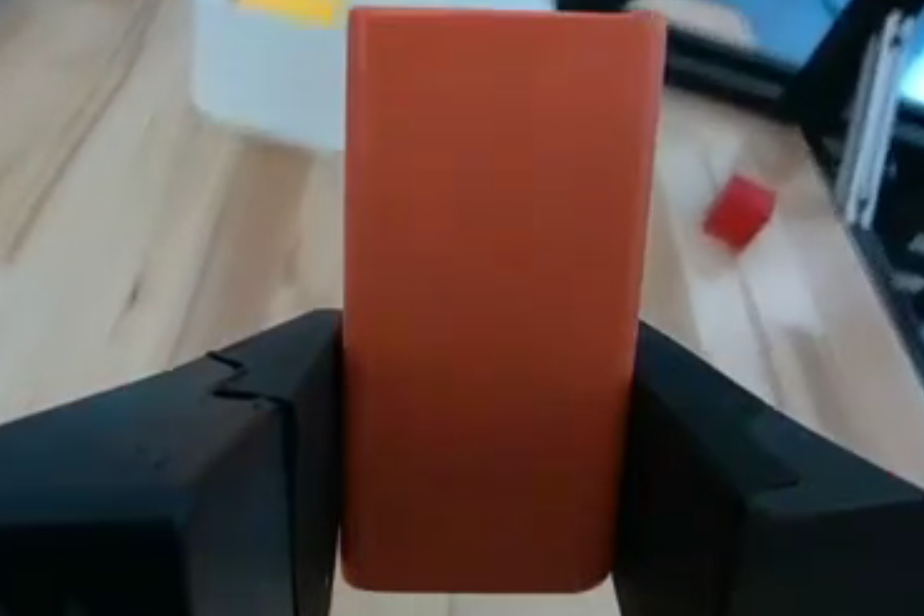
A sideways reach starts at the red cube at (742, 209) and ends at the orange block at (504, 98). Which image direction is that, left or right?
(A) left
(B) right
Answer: A
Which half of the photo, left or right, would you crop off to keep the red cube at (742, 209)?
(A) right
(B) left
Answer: B
